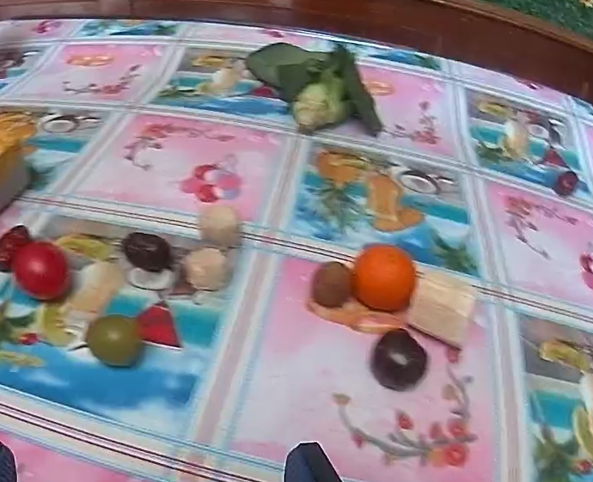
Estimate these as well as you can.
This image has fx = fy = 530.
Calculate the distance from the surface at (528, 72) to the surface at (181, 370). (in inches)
About 50.2 in.
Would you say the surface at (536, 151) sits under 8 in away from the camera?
no
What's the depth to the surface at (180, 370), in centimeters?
The surface at (180, 370) sits about 23.1 cm away.
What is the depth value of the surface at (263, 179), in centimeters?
Close to 36.1 cm.
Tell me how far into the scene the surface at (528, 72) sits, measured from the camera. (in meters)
The depth is 1.208 m.
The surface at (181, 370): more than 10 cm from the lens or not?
yes
